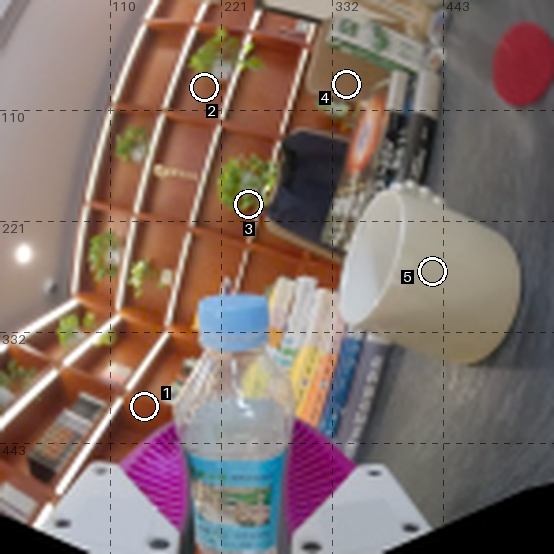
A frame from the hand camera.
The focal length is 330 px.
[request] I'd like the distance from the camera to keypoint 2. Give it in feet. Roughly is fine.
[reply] Depth: 7 feet.
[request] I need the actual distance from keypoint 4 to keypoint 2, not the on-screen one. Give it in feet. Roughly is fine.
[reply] It's about 6 feet.
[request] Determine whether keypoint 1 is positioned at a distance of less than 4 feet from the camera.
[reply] No
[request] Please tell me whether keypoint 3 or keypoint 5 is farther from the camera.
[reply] Probably keypoint 3.
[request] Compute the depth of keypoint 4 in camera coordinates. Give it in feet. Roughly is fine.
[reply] About 3 feet from the camera.
